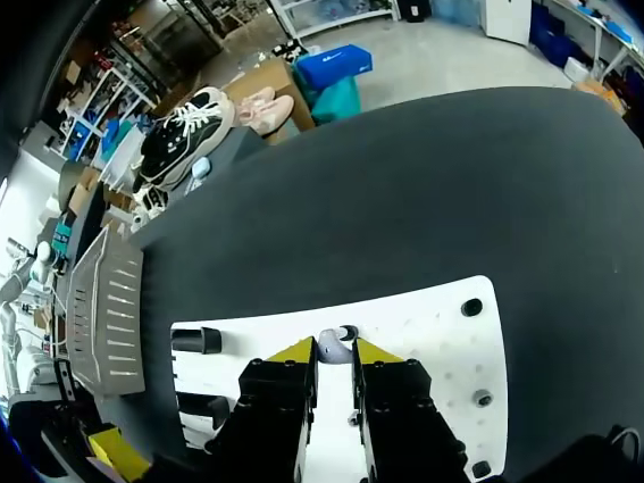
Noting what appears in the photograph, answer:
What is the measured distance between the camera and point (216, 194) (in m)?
0.269

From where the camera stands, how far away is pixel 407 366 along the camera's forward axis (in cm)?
8.2

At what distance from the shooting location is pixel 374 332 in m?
0.144

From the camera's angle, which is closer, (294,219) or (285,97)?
(294,219)

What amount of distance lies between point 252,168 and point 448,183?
204mm

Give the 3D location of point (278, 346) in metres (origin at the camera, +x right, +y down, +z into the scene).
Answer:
(-0.033, 0.078, 0.165)

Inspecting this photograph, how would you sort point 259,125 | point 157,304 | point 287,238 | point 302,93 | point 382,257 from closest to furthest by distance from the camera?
1. point 382,257
2. point 287,238
3. point 157,304
4. point 259,125
5. point 302,93

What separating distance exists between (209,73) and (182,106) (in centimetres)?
353.7

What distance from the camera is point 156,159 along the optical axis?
48.9 centimetres

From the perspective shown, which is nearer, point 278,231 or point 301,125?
point 278,231

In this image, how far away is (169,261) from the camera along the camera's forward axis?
0.266m

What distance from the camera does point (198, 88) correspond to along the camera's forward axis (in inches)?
71.52

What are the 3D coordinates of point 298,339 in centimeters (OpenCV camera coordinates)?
(-1.8, 7.0, 16.1)

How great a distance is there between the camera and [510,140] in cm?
15.6

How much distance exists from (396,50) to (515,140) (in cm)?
202.6

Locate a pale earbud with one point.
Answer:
(333,347)

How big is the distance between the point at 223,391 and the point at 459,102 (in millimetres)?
360

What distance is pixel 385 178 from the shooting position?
18.9cm
